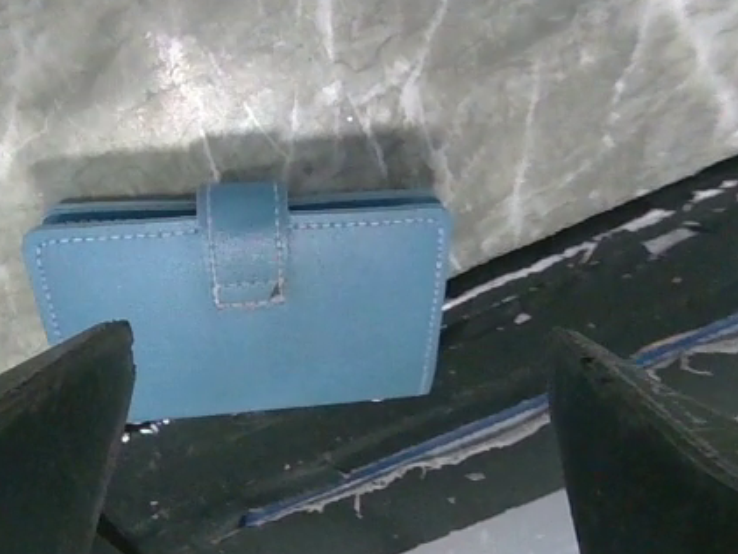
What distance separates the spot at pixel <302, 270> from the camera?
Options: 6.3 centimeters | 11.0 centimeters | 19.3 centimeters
19.3 centimeters
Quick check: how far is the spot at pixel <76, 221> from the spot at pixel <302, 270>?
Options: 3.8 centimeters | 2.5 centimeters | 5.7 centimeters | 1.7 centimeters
5.7 centimeters
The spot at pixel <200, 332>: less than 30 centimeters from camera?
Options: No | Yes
Yes
